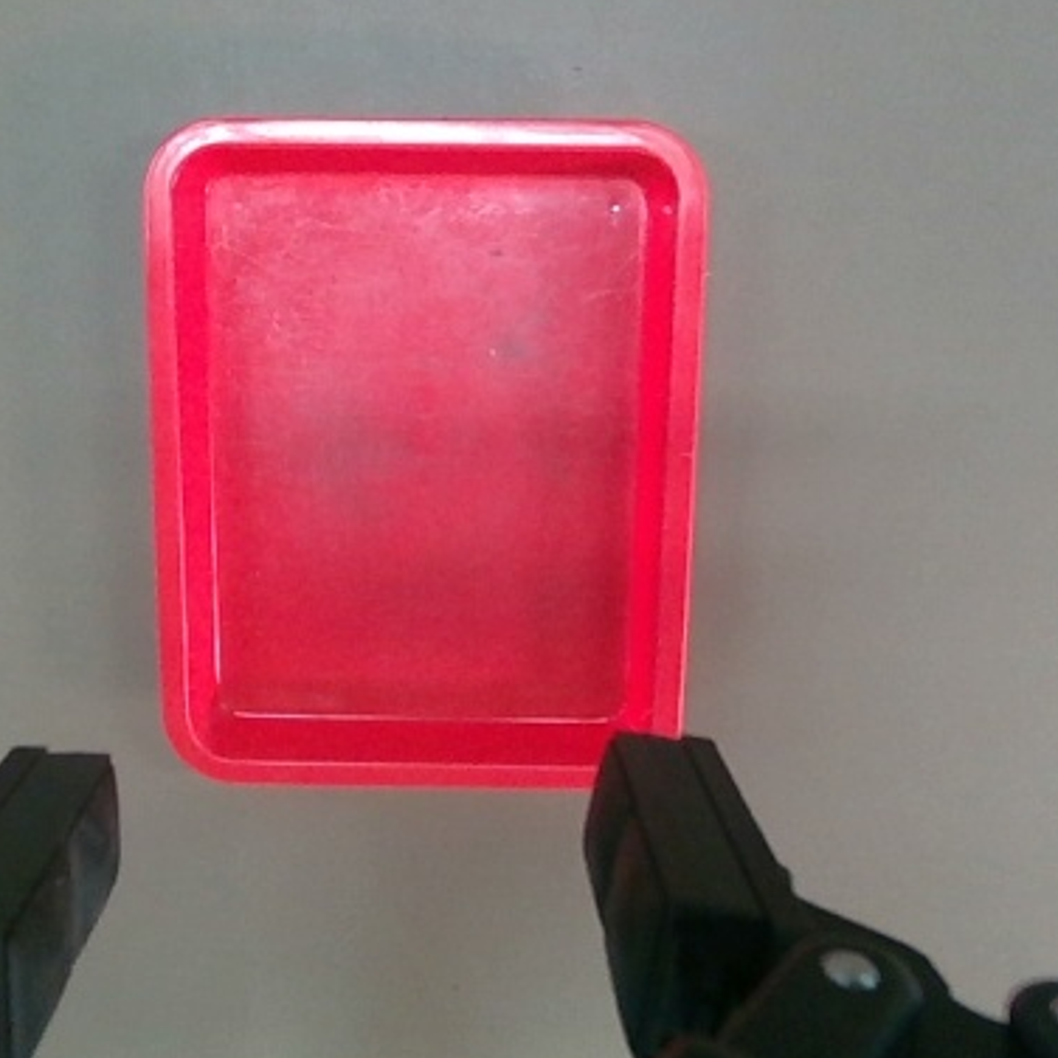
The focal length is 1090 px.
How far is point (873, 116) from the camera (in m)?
0.524
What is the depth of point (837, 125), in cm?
52.5
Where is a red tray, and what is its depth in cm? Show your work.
Position in the image: (429, 327)
Edges: (426, 122), (426, 783)
Apparent size = 783 - 122 = 661 px
True size ≈ 32.9 cm
Distance from the camera = focal length · true size / apparent size = 1090 · 32.9 / 661 = 54.3 cm
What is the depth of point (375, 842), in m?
0.597
